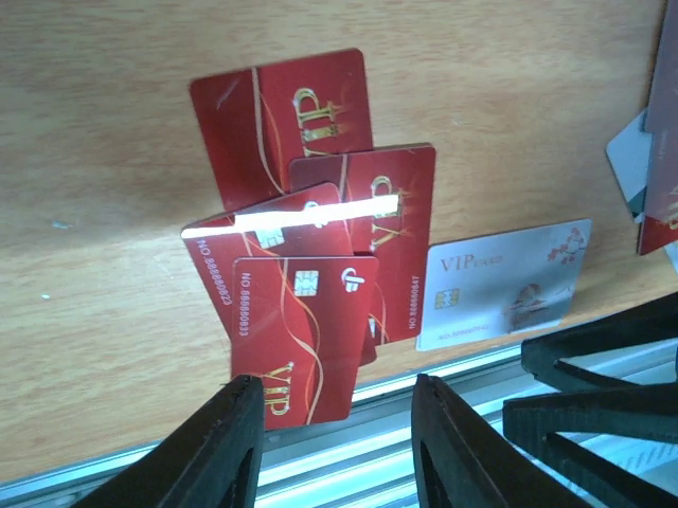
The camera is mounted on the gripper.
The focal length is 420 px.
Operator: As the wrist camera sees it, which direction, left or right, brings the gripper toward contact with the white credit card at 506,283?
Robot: right
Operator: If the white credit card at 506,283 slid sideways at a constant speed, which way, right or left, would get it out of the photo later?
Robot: left
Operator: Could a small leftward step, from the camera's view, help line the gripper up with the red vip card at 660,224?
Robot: no
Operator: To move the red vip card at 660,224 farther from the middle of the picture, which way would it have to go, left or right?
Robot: right
